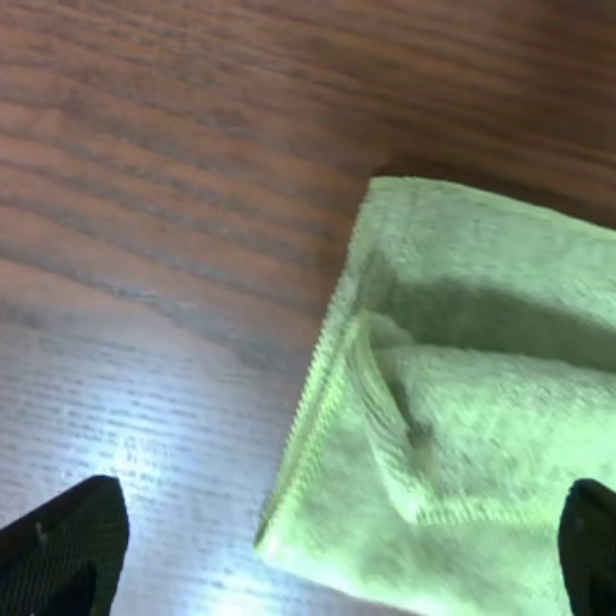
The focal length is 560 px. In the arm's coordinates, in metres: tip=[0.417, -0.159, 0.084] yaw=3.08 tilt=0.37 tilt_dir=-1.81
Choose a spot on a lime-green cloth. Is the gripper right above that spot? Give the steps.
Lime-green cloth: at (551, 351)
Spot straight below the gripper: (316, 388)
Error right in the image: about 0.078 m
Error up in the image: about 0.012 m
Image right, in the arm's axes = (cos(yaw), sin(yaw)) = (cos(3.08), sin(3.08)) = (-0.998, 0.062)
Image up, in the arm's axes = (-sin(yaw), cos(yaw)) = (-0.062, -0.998)
Move = error right * image right + error up * image up = 0.078 * (-0.998, 0.062) + 0.012 * (-0.062, -0.998) = (-0.079, -0.007) m
Target = tip + move = (0.417, -0.159) + (-0.079, -0.007) = (0.338, -0.166) m
Length of the move = sqrt((-0.079)^2 + (-0.007)^2) = 0.079 m
Lined up (within 0.02 m)? 0.079 >= 0.02, so no
